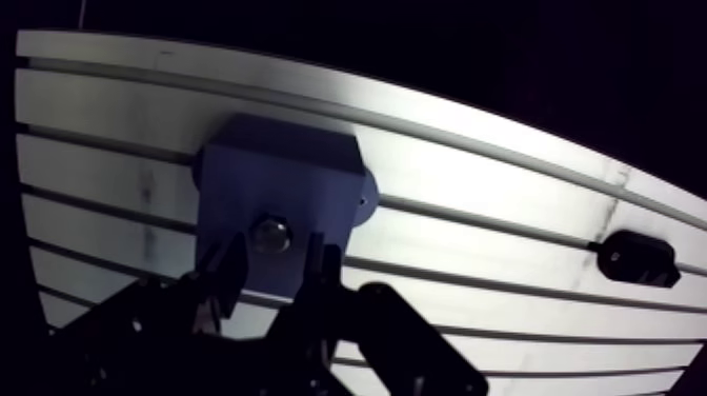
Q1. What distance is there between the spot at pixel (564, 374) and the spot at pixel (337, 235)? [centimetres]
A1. 33.9 centimetres

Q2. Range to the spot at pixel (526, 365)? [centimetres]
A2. 34.5 centimetres

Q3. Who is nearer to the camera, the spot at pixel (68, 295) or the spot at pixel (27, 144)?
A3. the spot at pixel (27, 144)

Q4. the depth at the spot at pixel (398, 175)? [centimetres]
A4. 25.6 centimetres

